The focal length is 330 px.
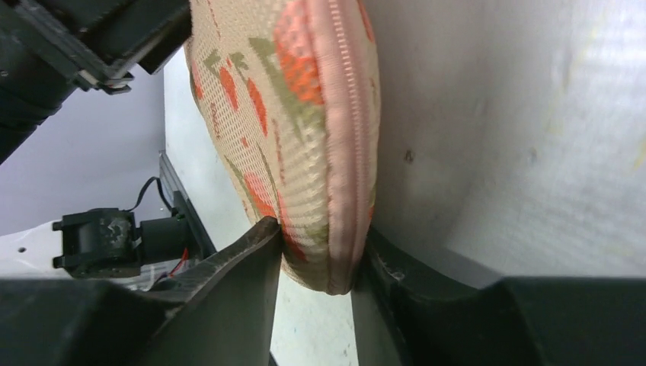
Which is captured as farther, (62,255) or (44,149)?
(44,149)

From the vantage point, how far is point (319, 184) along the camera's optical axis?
0.10 meters

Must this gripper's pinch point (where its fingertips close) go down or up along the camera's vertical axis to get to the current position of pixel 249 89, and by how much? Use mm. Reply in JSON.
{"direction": "up", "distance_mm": 54}

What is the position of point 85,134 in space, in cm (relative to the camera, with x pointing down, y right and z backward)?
(-9.2, -44.9, -62.5)

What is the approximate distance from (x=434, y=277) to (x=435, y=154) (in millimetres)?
51

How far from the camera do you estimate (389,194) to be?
0.451 feet

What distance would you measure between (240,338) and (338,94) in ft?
0.21

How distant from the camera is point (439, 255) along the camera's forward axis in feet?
0.39

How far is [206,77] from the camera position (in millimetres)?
181

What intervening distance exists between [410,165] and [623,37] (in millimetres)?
68

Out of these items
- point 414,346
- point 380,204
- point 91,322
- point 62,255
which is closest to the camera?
point 91,322

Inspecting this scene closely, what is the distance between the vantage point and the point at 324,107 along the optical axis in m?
0.09

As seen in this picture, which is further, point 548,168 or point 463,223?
point 463,223

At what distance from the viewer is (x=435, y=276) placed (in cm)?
8.0

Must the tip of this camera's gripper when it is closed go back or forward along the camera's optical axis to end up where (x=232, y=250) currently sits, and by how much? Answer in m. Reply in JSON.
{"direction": "back", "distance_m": 0.049}

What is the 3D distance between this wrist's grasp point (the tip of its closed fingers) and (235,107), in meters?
0.07

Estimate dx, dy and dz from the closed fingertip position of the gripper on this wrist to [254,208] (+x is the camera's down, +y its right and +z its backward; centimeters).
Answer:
(-0.4, -3.2, -2.6)

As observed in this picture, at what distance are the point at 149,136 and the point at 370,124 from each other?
0.70 metres

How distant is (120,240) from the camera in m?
0.41

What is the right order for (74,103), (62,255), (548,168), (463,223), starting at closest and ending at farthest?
(548,168) < (463,223) < (62,255) < (74,103)

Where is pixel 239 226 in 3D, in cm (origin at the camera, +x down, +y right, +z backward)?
(4.1, -7.5, -30.5)

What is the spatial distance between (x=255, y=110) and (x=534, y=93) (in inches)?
3.67

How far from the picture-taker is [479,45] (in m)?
0.10

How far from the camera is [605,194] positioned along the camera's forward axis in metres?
0.08

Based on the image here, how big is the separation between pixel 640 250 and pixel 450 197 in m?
0.05

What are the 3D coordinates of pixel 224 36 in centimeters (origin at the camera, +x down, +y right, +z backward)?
(-6.2, -4.1, -14.1)
